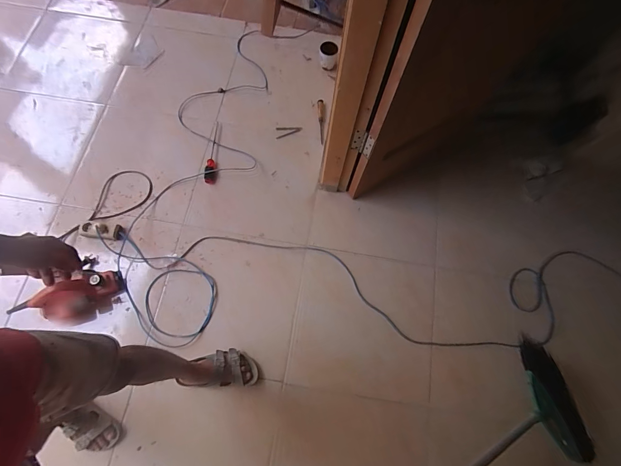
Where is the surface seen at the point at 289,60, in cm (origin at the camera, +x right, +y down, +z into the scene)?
(-9.9, -81.1, 152.7)

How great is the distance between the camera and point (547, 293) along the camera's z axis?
1.167m

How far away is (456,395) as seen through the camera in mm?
1062

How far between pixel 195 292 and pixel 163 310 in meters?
0.119

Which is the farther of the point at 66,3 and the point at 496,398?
the point at 66,3

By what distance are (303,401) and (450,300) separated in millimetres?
610

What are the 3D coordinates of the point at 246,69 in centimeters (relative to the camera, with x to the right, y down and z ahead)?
(-27.7, -71.0, 141.4)

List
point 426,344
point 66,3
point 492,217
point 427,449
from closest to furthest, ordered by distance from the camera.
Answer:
point 427,449
point 426,344
point 492,217
point 66,3

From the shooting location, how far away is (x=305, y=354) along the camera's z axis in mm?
1118

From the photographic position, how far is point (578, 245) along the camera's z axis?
1223 millimetres

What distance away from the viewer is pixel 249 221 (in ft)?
4.088

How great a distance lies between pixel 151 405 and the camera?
1.041 meters

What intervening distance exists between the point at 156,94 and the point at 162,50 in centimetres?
22.0

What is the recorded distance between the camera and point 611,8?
105.9cm

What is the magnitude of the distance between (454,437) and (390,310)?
417mm

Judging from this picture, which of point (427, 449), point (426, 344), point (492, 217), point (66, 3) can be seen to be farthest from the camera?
point (66, 3)

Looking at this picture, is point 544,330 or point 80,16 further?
point 80,16

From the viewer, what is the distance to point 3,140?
1348 millimetres

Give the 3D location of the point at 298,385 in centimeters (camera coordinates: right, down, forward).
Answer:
(-4.1, 50.3, 107.6)

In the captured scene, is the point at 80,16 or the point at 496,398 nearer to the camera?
the point at 496,398

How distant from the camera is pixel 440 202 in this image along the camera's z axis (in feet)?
4.045

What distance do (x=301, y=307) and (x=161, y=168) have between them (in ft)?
2.574

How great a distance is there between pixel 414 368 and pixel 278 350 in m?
0.457
